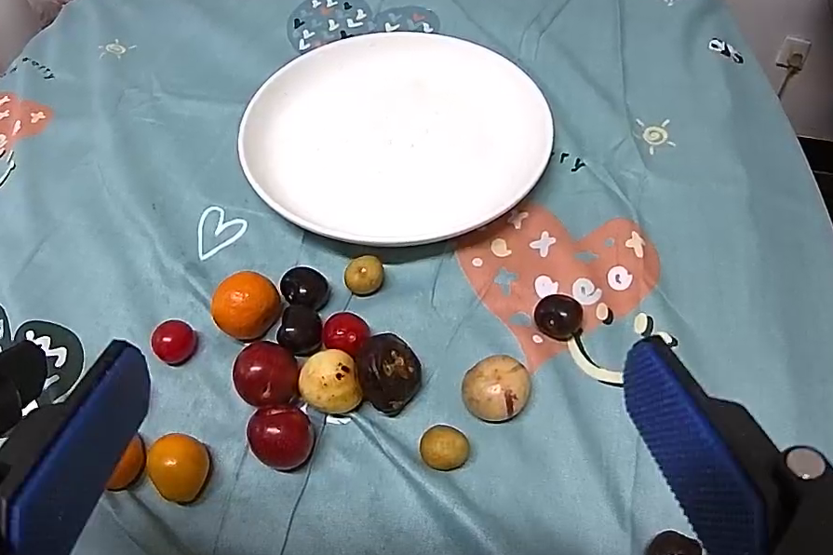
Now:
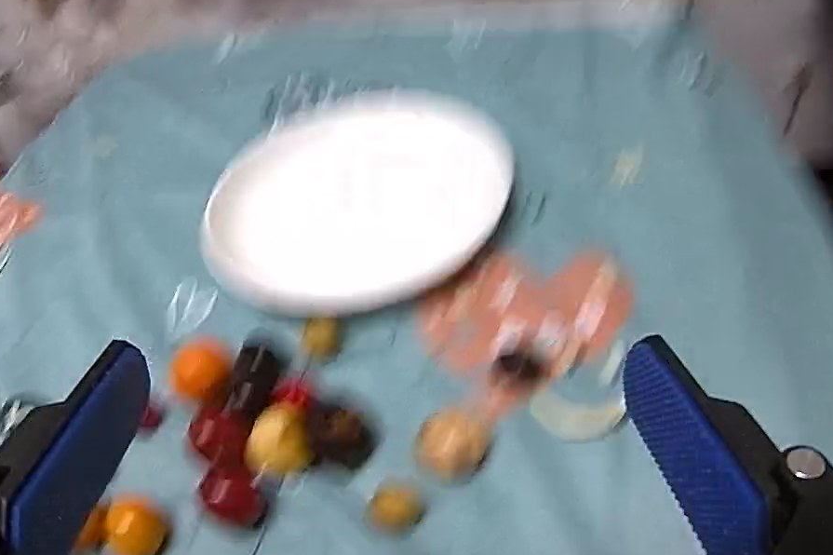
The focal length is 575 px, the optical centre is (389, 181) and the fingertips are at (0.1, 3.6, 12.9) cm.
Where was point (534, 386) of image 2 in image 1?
[569, 341]
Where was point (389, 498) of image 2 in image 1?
[437, 440]
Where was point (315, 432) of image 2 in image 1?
[364, 370]
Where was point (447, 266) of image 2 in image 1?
[488, 216]
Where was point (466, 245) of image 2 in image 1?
[507, 197]
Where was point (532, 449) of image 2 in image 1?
[569, 399]
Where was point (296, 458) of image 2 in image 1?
[348, 397]
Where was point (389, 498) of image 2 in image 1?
[437, 440]
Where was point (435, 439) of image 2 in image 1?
[480, 384]
